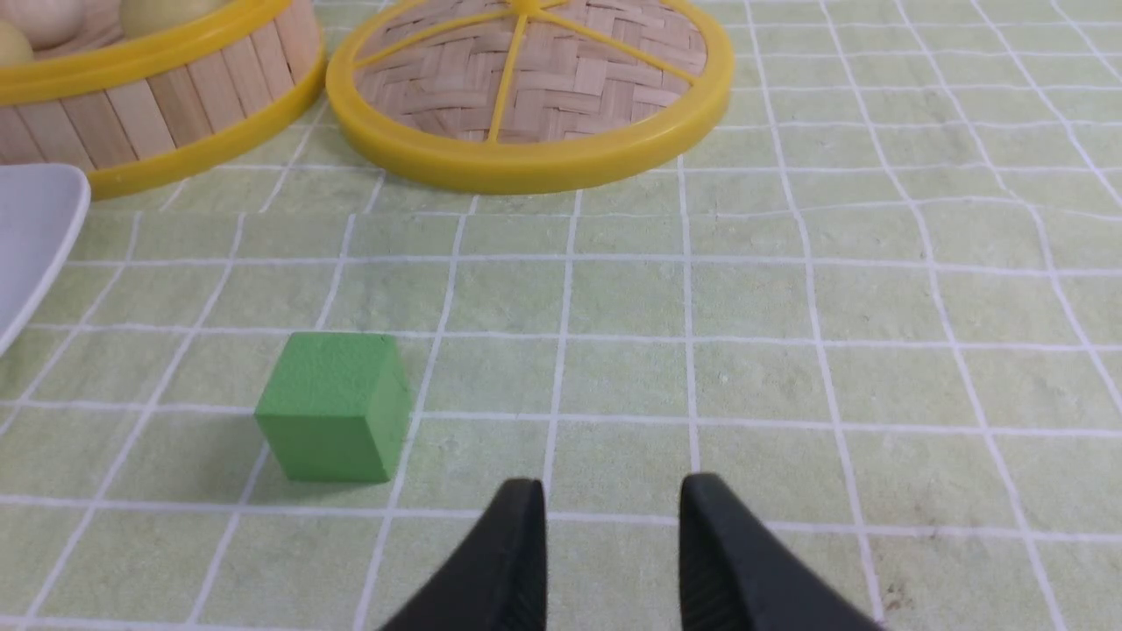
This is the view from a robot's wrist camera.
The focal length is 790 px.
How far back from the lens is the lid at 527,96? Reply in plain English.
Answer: The lid at 527,96 appears at a camera distance of 38.7 cm.
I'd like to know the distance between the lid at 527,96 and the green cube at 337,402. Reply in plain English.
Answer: The real-world distance between the lid at 527,96 and the green cube at 337,402 is approximately 20.7 cm.
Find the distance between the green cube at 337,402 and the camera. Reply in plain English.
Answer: The green cube at 337,402 lies at roughly 23.8 cm from the camera.
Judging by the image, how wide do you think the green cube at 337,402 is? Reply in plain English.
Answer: The width across the green cube at 337,402 works out to 5.1 cm.
